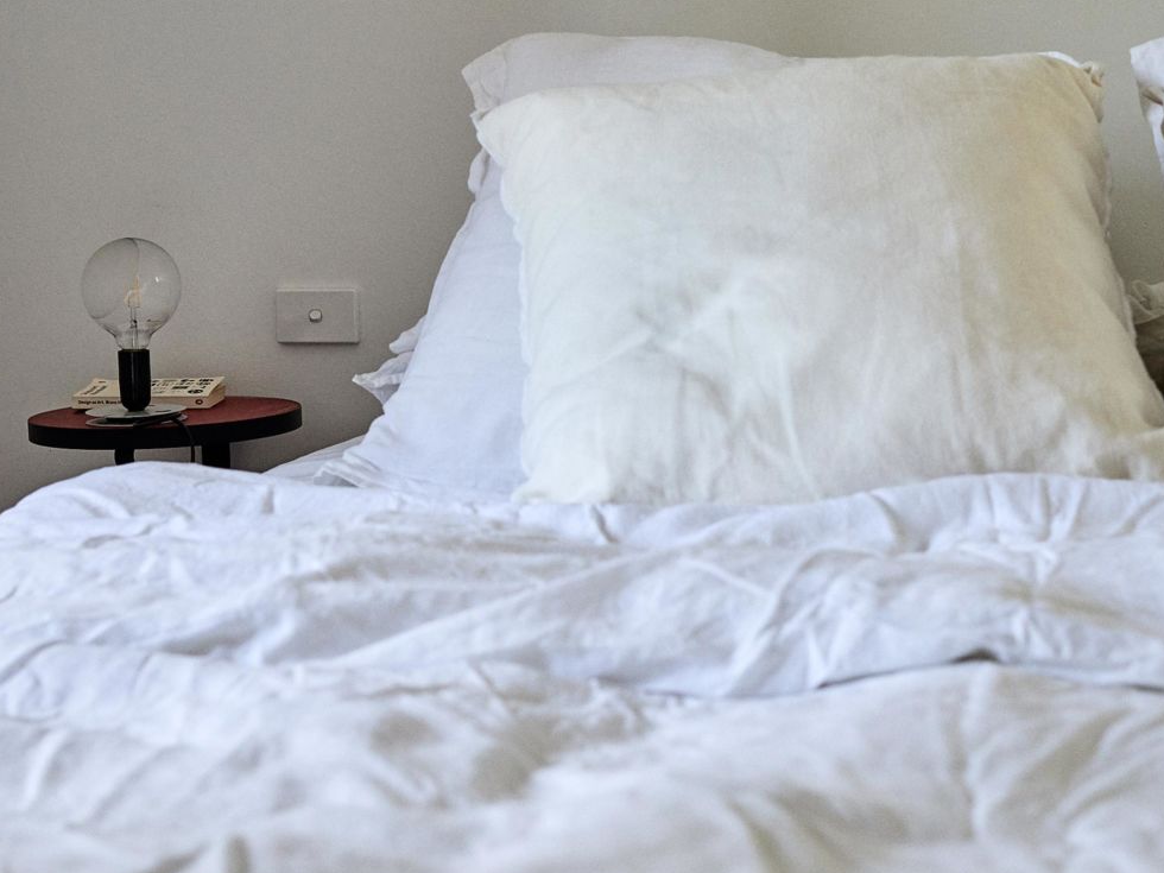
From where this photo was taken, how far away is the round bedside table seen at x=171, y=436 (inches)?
91.2 inches from the camera.

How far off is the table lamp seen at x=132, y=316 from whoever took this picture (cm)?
I'd say 243.6 centimeters.

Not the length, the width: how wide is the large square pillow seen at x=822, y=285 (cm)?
About 56.9 centimeters, judging by the image.

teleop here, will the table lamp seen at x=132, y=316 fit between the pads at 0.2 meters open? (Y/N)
Y.

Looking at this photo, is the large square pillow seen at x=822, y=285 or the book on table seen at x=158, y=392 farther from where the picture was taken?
That's the book on table.

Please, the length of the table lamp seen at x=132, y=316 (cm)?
I'd put the table lamp seen at x=132, y=316 at 24.6 centimeters.

